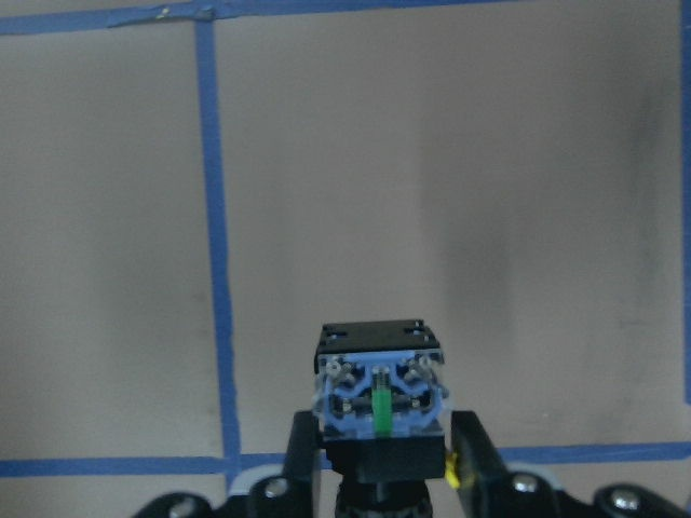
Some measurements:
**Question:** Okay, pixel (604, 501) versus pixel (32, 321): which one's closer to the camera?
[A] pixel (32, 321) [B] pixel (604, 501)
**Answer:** B

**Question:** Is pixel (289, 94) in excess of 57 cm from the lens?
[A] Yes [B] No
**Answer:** B

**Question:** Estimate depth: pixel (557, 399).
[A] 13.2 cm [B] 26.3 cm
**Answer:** B

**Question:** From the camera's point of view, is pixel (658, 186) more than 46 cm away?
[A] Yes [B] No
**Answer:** B

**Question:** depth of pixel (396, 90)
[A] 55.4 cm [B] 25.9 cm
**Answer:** B

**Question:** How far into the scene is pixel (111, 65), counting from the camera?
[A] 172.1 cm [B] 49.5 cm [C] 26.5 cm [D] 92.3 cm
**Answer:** C

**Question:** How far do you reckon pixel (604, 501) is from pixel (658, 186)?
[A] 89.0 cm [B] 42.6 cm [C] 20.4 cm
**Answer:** C

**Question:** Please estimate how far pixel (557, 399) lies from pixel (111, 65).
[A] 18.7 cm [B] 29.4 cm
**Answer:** B

